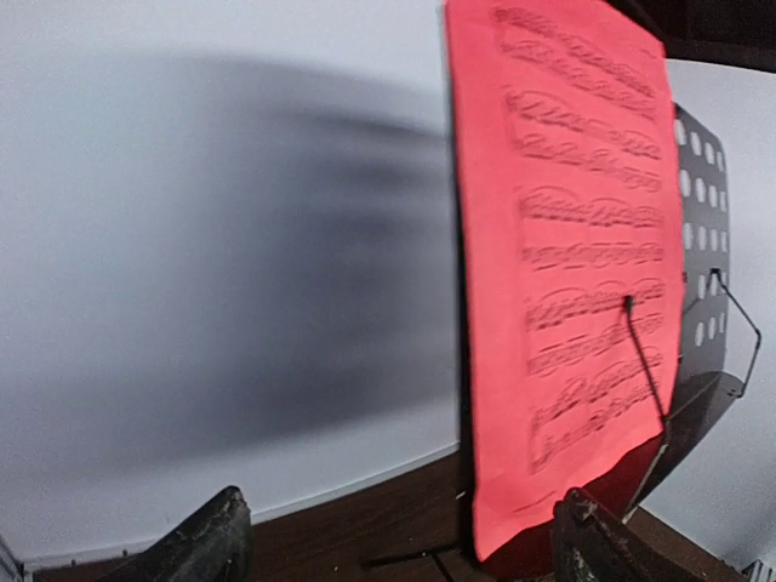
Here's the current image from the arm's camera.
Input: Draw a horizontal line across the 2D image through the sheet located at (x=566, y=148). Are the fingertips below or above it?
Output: The fingertips appear below the sheet located at (x=566, y=148) in the 2D image.
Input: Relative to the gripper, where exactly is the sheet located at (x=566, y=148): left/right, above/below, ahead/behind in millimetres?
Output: That's 79mm to the right, 82mm up and 129mm forward.
